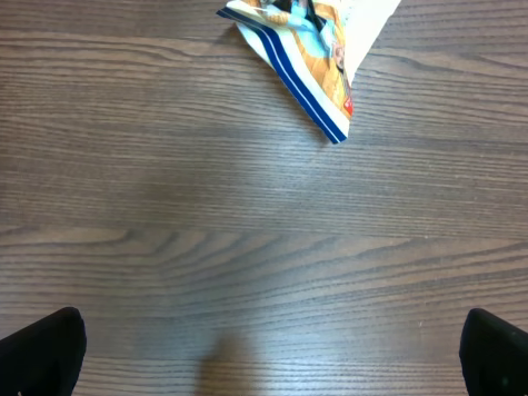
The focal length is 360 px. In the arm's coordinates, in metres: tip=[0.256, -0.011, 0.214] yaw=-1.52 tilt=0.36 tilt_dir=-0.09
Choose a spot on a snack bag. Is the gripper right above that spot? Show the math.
Snack bag: pixel (311, 37)
Going straight down, the gripper lands at: (252, 214)
Gap right in the image ≈ 0.039 m
Gap up in the image ≈ 0.130 m
Image right, in the arm's axes = (cos(yaw), sin(yaw)) = (cos(-1.52), sin(-1.52)) = (0.051, -0.999)
Image up, in the arm's axes = (-sin(yaw), cos(yaw)) = (0.999, 0.051)
Move = gap right × image right + gap up × image up = 0.039 × (0.051, -0.999) + 0.130 × (0.999, 0.051) = (0.132, -0.032) m
Goal = tip + move = (0.256, -0.011) + (0.132, -0.032) = (0.388, -0.043) m
Distance to move = √(0.132² + (-0.032)²) = 0.136 m
Lined up (within 0.02 m)? 0.136 ≥ 0.02, so no
